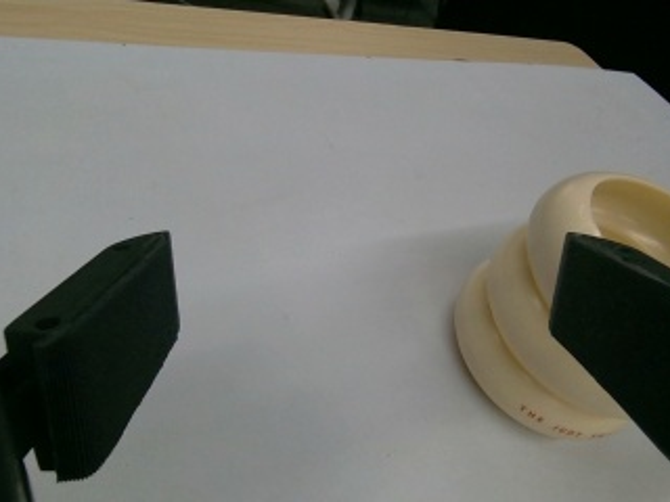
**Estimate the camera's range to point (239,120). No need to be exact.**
About 31cm.

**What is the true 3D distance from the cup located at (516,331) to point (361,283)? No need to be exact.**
About 9cm.

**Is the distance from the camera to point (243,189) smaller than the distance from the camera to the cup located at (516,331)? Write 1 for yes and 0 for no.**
0

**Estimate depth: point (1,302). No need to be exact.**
About 19cm.

